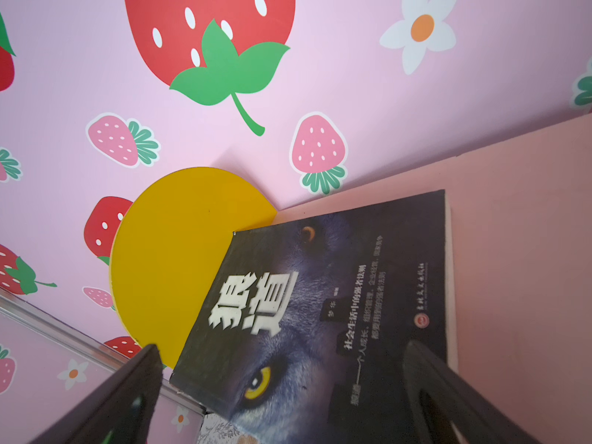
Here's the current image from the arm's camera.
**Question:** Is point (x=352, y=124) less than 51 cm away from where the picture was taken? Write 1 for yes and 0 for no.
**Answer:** 1

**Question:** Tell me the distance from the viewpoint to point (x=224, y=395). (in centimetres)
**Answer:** 16.3 cm

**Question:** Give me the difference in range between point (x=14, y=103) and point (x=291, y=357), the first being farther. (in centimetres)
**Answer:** 15.4 cm

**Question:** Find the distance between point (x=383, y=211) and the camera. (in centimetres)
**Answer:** 17.6 cm

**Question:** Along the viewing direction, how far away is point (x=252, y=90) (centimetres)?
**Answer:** 26.7 cm

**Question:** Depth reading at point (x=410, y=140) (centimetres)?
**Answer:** 28.4 cm

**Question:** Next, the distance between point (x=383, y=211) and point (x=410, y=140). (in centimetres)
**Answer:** 14.9 cm

